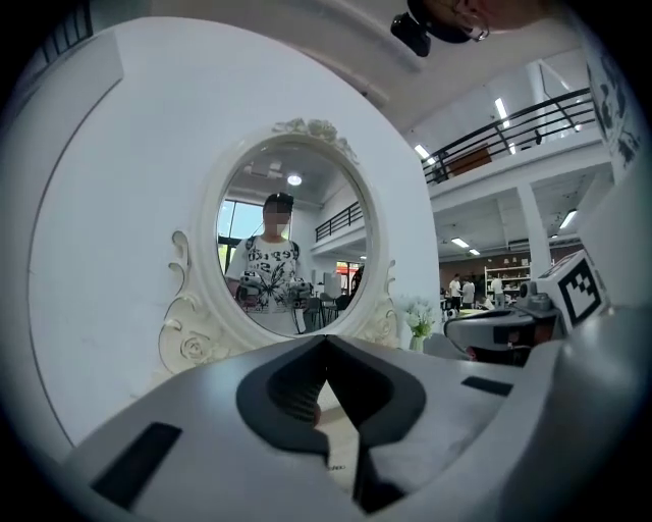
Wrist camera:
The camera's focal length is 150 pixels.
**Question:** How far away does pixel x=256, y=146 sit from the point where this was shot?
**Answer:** 0.321 m

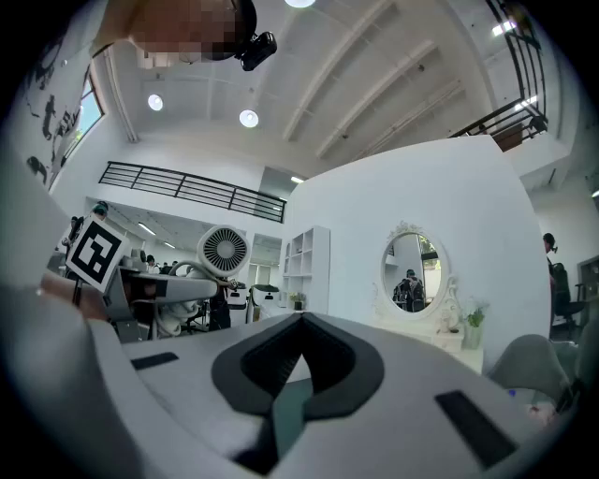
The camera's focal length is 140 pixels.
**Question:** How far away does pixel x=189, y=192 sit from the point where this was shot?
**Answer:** 3.333 m

